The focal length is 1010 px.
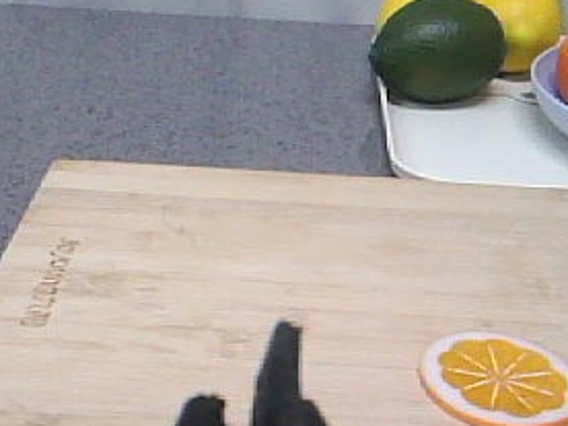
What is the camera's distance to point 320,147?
59.7cm

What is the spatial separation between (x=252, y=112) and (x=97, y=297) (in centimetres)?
25.8

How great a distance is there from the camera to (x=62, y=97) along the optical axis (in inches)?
25.58

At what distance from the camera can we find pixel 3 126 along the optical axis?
601 millimetres

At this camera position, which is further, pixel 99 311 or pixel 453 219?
pixel 453 219

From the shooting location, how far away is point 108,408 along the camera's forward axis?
0.35 metres

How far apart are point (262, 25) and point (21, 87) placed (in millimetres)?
221

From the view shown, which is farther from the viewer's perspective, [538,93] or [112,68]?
[112,68]

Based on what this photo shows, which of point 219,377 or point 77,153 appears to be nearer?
point 219,377

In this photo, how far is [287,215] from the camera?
482 mm

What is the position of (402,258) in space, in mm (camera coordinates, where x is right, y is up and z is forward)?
(53, -20, 452)

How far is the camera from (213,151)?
0.59m

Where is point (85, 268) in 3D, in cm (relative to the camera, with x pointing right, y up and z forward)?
(-8.5, -2.4, 42.8)

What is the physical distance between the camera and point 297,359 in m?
0.14

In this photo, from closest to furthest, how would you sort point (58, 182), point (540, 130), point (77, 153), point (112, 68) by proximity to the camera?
point (58, 182) < point (77, 153) < point (540, 130) < point (112, 68)

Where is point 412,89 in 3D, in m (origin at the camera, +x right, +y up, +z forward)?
(0.082, 0.078, 0.646)

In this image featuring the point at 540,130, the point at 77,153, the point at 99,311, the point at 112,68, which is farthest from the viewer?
the point at 112,68

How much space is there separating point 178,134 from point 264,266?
0.19 meters

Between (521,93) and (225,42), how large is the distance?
0.22 meters

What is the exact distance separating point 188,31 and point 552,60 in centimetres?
27.9

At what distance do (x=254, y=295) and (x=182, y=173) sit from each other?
119mm

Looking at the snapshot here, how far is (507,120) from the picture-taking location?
649mm

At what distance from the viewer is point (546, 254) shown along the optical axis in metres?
0.46
